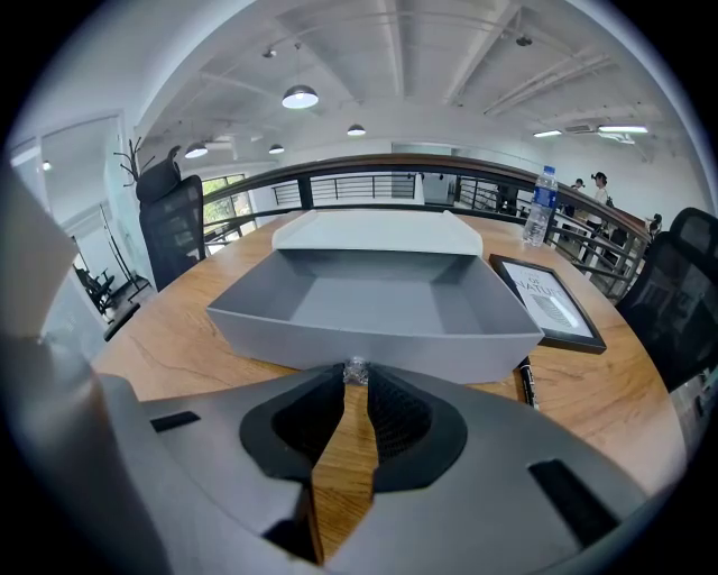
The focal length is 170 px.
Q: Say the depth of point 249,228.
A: 5181 millimeters
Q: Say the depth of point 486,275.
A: 150 millimeters
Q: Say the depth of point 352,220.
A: 244 millimeters
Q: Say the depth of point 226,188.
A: 891 millimeters
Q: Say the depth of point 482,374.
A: 109 millimeters
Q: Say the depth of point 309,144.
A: 4708 millimeters
